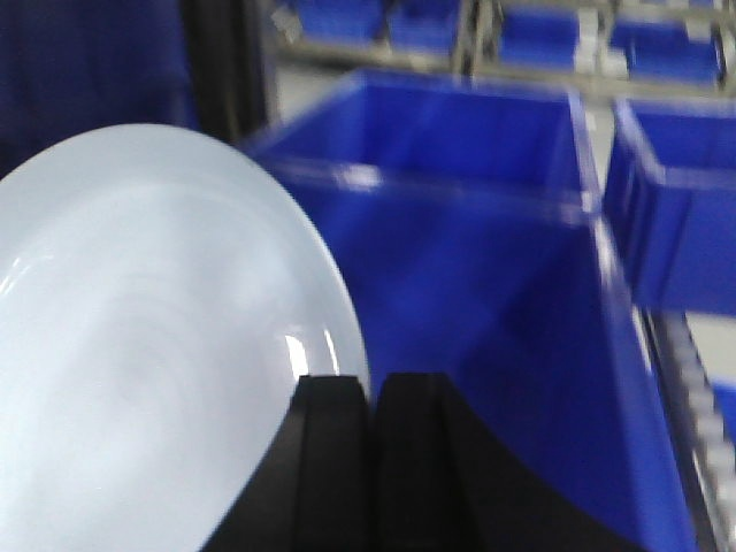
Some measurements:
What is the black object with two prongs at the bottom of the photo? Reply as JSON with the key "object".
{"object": "gripper"}
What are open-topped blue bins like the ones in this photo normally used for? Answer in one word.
Storage
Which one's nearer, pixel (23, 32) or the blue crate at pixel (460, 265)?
blue crate at pixel (460, 265)
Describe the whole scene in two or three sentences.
A smooth, glossy white dish fills the left side of the view, next to the dark fingers of a gripper at the bottom. Behind it are several blue bins, with more blue containers blurred in the background.
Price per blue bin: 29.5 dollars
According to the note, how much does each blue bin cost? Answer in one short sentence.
Each blue bin costs 29.5 dollars.
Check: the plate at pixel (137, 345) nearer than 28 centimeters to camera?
Yes.
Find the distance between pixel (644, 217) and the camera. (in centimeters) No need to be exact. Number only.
59
